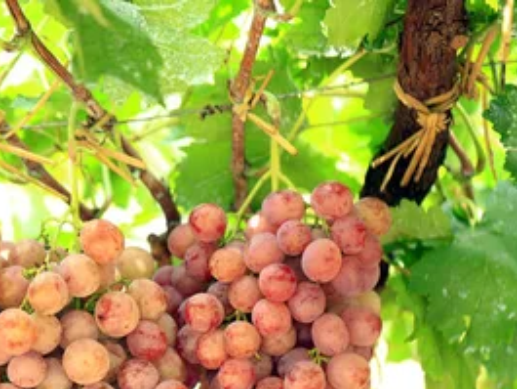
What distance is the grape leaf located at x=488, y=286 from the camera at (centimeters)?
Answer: Roughly 120cm
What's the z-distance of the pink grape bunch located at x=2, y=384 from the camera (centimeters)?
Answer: Roughly 102cm
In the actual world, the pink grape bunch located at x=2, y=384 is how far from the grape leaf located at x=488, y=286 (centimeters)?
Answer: Roughly 32cm
